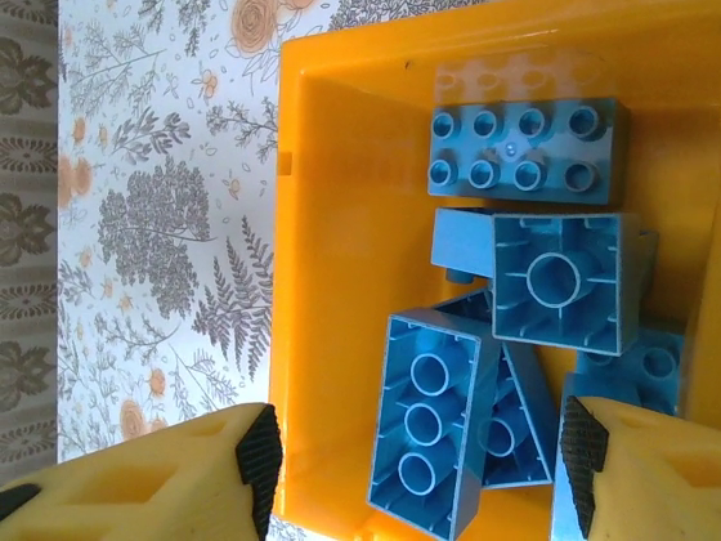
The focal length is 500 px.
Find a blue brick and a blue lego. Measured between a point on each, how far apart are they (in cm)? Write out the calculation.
Blue brick: at (568, 276), depth: about 12.8 cm
Blue lego: at (538, 151), depth: about 14.9 cm
Offset in the image plane: about 3.5 cm
Depth offset = 14.9 - 12.8 = 2.1 cm
Straight-line distance = sqrt(offset in the image plane^2 + depth offset^2) = sqrt(3.5^2 + 2.1^2) = 4.1 cm
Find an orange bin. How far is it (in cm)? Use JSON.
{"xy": [693, 41], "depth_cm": 9.3}
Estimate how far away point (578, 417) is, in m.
0.086
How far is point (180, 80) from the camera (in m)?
0.318
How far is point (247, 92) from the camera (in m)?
0.278
